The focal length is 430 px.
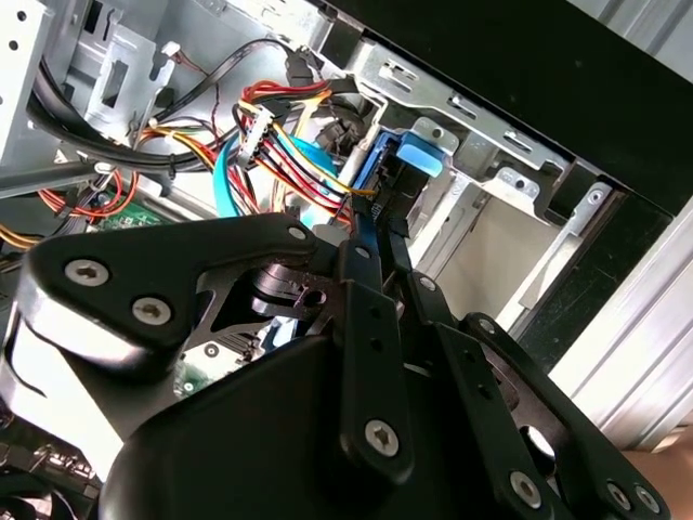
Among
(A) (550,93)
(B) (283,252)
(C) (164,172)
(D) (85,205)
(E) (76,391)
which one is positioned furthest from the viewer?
(D) (85,205)

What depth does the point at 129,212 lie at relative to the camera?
0.318m

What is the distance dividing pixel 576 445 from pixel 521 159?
9.4 cm

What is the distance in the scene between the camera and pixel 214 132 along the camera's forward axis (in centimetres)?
28.8

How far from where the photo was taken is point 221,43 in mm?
292

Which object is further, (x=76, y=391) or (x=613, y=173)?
(x=613, y=173)

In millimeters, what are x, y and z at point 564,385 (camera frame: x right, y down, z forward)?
(190, 110, 367)

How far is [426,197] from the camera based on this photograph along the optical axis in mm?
171

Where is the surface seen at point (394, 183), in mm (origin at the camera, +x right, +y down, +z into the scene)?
(19, -29, 166)

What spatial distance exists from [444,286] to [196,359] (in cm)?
20.9

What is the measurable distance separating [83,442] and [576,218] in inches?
6.19

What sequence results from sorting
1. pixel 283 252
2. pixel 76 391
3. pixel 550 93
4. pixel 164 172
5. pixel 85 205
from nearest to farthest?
pixel 76 391, pixel 283 252, pixel 550 93, pixel 164 172, pixel 85 205

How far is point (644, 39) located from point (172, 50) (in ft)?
1.055

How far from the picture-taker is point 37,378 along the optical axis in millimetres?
70

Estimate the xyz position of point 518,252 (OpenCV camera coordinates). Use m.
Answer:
(0.078, -0.002, 0.191)

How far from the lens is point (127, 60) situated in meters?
0.245

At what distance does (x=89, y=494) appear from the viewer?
0.336 metres

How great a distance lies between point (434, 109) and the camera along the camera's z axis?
15.0 cm

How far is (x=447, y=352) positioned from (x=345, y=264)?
0.112 feet

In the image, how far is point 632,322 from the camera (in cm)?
34.8

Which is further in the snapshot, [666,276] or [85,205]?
[666,276]

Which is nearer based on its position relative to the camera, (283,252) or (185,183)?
(283,252)

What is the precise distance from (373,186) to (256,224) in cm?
7.5
